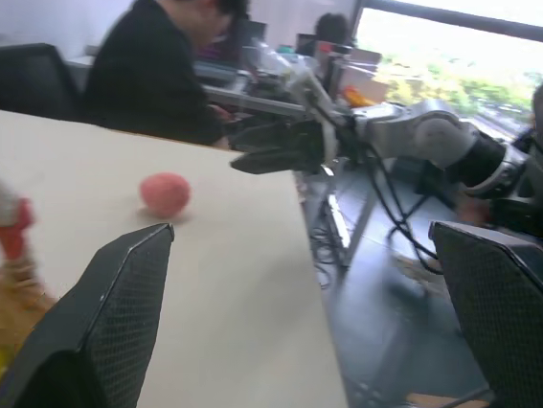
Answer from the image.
Query: Check whether pixel (148, 340) lies at a greater depth than pixel (277, 144). Answer yes or no.
Result: No.
Query: How much farther from the camera is pixel (167, 57) than pixel (536, 279) in cm? Roughly is fine.
Result: Compared with pixel (536, 279), pixel (167, 57) is farther from the lens by 78cm.
Query: Can you tell if pixel (268, 164) is more than 51cm away from the camera? Answer yes or no.
Result: No.
Query: distance between pixel (478, 177) and pixel (292, 180) in cm? Roughly is fine.
Result: Measured in 3D, the distance from pixel (478, 177) to pixel (292, 180) is 35cm.
Query: Let me know the depth of pixel (292, 180). (in cm) Roughly is fine.
Result: The distance between the camera and pixel (292, 180) comes out to 69cm.
Query: How far away from the viewer does pixel (478, 177) sit in cm? Roughly is fine.
Result: As far as I can tell, pixel (478, 177) is 39cm from the camera.
Query: What's the length of the vector from pixel (536, 279) to pixel (148, 340) in cm? Roughly is fine.
Result: The segment joining pixel (536, 279) and pixel (148, 340) has a length of 7cm.
